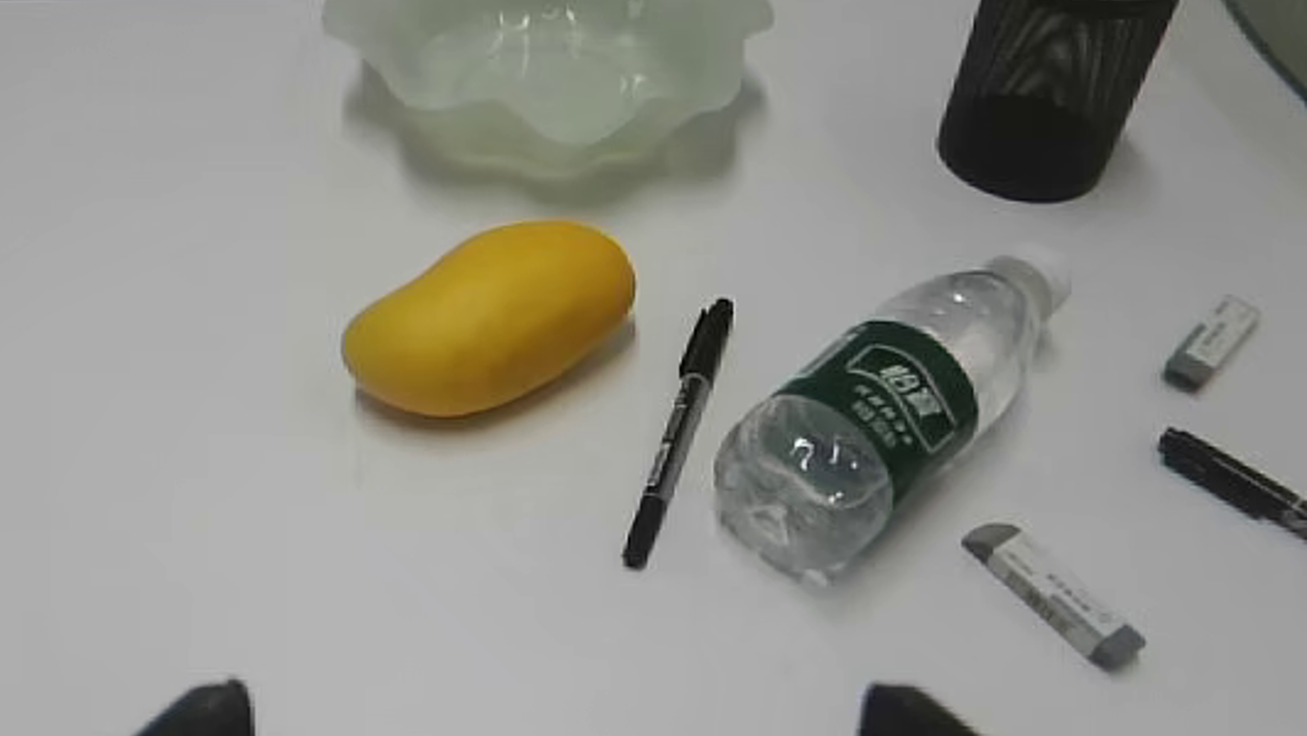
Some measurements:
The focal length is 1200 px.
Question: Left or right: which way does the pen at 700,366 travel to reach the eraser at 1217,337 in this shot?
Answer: right

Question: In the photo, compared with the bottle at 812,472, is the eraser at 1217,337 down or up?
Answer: up

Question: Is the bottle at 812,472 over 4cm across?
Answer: Yes

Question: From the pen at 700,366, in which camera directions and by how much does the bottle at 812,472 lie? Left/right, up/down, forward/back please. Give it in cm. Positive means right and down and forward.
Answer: +2.5, +4.0, -8.3

